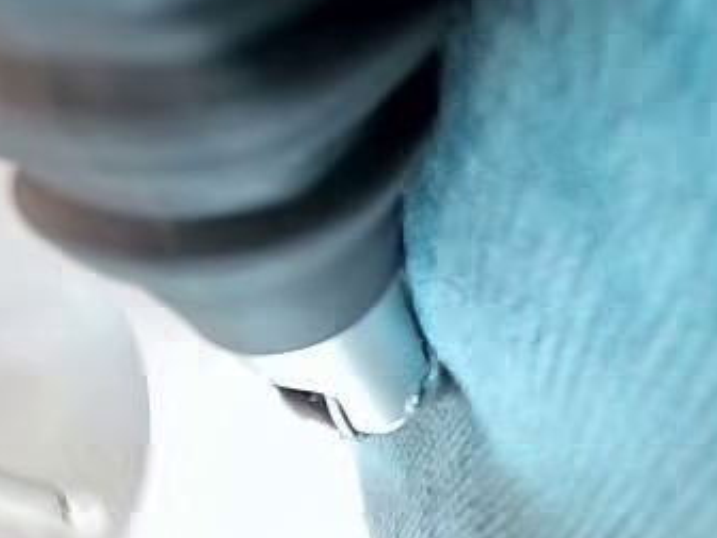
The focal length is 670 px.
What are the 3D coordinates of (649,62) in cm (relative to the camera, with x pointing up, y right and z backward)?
(1.9, 2.7, -6.1)

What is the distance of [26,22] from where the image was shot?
72 mm

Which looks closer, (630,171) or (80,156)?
(630,171)

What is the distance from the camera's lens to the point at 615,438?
0.070 m

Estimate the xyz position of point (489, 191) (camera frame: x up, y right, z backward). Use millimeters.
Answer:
(9, 16, -79)

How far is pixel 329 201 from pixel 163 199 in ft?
0.068

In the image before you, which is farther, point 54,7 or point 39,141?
point 39,141

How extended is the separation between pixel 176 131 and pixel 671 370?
5.3 cm

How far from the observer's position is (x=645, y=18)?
0.198 ft

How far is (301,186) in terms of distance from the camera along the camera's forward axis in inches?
2.98

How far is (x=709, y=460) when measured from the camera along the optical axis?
0.061 meters

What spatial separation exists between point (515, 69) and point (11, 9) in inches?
2.00

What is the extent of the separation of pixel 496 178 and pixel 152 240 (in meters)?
0.049

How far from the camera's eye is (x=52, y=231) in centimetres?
10.1

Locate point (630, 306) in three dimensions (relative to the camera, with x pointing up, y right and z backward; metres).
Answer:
(-0.004, 0.027, -0.065)

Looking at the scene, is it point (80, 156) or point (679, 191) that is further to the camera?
point (80, 156)

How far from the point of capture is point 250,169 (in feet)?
0.238

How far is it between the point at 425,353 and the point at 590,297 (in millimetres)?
34

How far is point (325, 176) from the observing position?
76 mm

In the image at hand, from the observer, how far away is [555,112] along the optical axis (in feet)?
0.224
